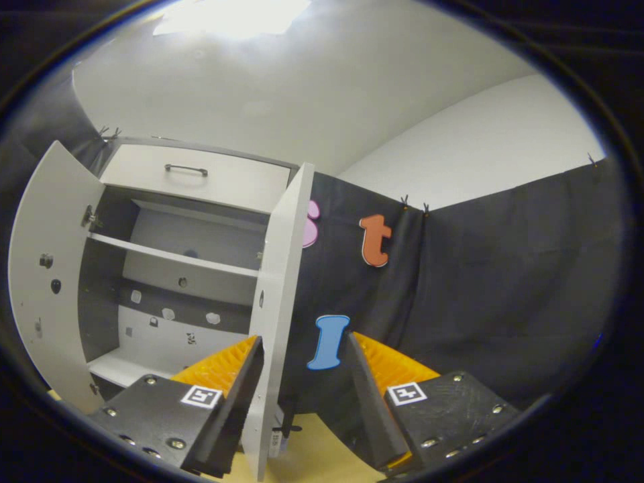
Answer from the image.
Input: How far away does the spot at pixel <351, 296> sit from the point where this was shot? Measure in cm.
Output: It's about 86.3 centimetres away.
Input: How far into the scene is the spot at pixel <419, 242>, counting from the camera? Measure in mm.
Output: 1085 millimetres.
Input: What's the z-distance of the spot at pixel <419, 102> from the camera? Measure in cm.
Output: Its depth is about 166.5 centimetres.
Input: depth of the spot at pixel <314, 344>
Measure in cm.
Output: Maybe 78.0 centimetres.
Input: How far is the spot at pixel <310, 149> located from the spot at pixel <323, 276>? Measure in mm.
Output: About 2321 millimetres, straight-line.
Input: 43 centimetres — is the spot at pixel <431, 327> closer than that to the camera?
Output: no
